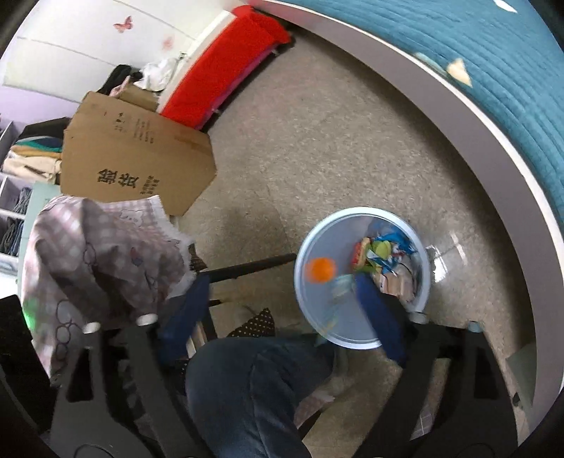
Between the spot at pixel [323, 172] and the spot at pixel [328, 242], the one more in the foreground is the spot at pixel [328, 242].
The distance from the camera to the spot at pixel [145, 66] is 858 mm.
The distance from the camera to the spot at pixel [408, 173] is 534 mm.
distance from the spot at pixel [145, 66] to the spot at pixel [408, 173] is roughly 1439 mm
The estimated depth of the spot at pixel [419, 158] from the camera is 517 mm.
Of the spot at pixel [375, 345] and the spot at pixel [366, 233], nearest the camera position is the spot at pixel [375, 345].
